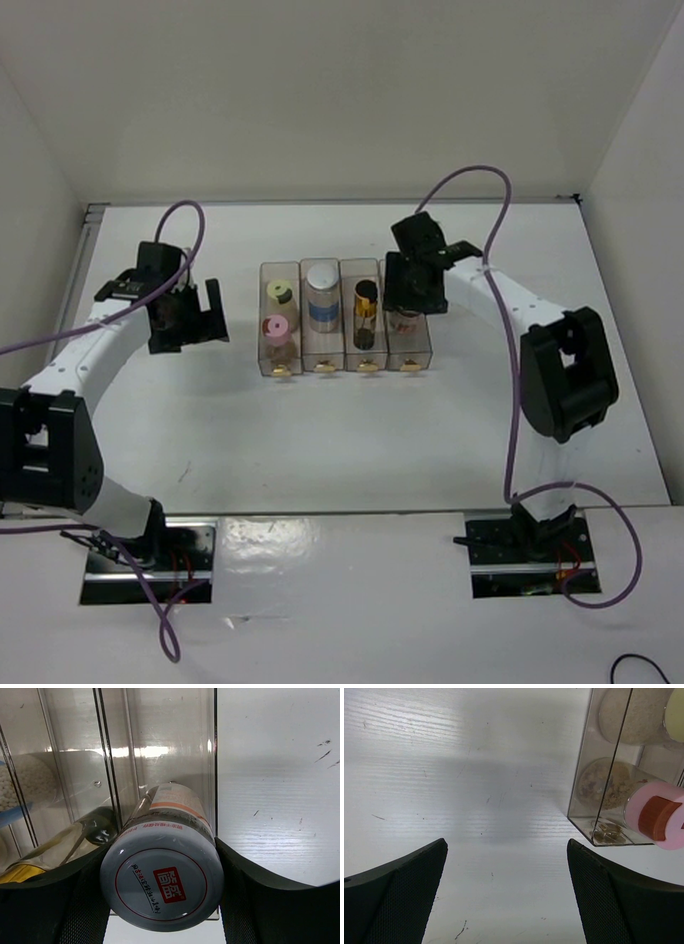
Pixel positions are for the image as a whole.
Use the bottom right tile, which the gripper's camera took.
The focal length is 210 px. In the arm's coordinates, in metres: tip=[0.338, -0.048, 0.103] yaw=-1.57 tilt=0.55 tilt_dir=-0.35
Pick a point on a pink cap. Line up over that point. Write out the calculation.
Pink cap: at (657, 816)
Spot straight below the gripper: (492, 804)
Error right in the picture ~ 0.106 m
Error up in the picture ~ 0.018 m, ignoring height (the point only appears below the landing spot because of the viewpoint)
Picture right, in the arm's axes = (cos(yaw), sin(yaw)) = (cos(-1.57), sin(-1.57)) = (0.001, -1.000)
Picture up, in the arm's axes = (-sin(yaw), cos(yaw)) = (1.000, 0.001)
Move = error right * picture right + error up * picture up = 0.106 * (0.001, -1.000) + 0.018 * (1.000, 0.001) = (0.018, -0.106) m
Goal = tip + move = (0.338, -0.048) + (0.018, -0.106) = (0.356, -0.154) m
Distance to move = sqrt(0.018**2 + (-0.106)**2) = 0.108 m
Lined up before moving (within 0.02 m)? 0.108 >= 0.02, so no
